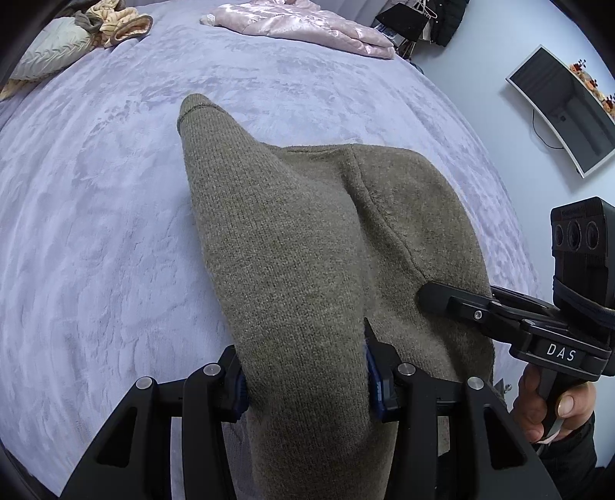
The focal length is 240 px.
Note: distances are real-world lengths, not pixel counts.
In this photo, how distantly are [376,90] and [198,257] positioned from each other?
0.499m

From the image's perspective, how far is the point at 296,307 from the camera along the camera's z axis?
78 millimetres

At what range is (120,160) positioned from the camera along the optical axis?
182mm

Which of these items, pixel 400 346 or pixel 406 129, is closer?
pixel 400 346

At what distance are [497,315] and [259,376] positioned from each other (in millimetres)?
119

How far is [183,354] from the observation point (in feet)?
0.466

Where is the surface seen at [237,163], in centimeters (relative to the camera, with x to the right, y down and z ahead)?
(-3.3, -4.4, 9.6)

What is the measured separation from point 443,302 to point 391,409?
8.3 centimetres

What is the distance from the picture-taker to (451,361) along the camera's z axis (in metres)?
0.128

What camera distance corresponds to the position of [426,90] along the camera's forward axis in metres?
0.565

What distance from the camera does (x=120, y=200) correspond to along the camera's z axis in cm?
16.9

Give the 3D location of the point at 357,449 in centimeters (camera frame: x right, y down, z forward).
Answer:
(1.9, 7.4, 7.1)

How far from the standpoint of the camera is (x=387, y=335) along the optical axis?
122 mm

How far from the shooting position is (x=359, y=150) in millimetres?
173

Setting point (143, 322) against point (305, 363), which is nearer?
point (305, 363)

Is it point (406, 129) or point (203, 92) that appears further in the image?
point (406, 129)

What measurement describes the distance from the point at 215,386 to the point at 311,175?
149 mm

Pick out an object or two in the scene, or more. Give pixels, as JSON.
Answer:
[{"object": "folded pink satin garment", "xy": [307, 23]}, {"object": "monitor", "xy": [568, 112]}, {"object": "olive knitted sweater", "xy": [307, 246]}, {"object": "lilac bed cover", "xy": [96, 230]}]
